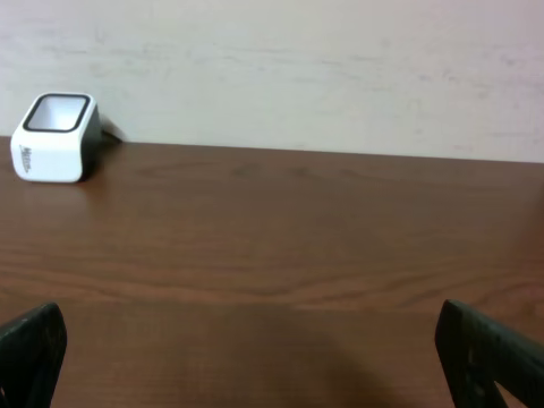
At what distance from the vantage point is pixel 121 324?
28.6 cm

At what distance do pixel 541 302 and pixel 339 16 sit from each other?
0.427m

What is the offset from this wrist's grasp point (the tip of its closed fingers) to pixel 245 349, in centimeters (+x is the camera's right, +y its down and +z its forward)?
(-1.4, 7.7, 18.6)

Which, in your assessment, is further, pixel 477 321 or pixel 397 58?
pixel 397 58

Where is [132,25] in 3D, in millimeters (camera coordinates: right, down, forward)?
(-202, -257, 513)

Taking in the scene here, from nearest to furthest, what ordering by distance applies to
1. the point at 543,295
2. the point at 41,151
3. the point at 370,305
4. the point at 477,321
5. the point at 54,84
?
the point at 477,321
the point at 370,305
the point at 543,295
the point at 41,151
the point at 54,84

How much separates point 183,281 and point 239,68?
35.6cm

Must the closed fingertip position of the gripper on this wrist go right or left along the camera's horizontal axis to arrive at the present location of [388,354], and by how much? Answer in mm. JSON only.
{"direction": "right", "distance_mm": 96}

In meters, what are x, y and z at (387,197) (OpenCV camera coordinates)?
(0.154, -0.008, 0.509)

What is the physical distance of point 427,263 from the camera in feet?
1.292

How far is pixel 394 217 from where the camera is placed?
46.9 centimetres

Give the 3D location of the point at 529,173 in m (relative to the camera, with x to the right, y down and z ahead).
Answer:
(0.415, -0.049, 0.620)

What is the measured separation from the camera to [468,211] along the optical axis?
1.635 ft

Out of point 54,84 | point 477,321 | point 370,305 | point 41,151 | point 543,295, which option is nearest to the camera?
point 477,321

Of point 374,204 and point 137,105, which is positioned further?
point 137,105

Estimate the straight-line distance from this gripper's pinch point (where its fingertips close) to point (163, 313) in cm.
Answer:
22.9

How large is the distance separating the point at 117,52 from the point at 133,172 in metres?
0.186

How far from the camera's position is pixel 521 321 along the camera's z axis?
1.099 ft

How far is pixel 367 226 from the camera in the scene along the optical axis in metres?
0.446

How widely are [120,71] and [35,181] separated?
207 mm

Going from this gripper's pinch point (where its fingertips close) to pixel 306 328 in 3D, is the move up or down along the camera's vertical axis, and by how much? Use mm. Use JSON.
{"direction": "down", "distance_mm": 67}

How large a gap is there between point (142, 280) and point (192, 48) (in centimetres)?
36.4

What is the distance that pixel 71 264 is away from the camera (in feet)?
1.109

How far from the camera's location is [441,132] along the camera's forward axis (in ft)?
2.072

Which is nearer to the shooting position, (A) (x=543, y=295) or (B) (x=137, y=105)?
(A) (x=543, y=295)

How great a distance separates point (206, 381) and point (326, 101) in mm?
462

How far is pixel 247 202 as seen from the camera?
46.7 centimetres
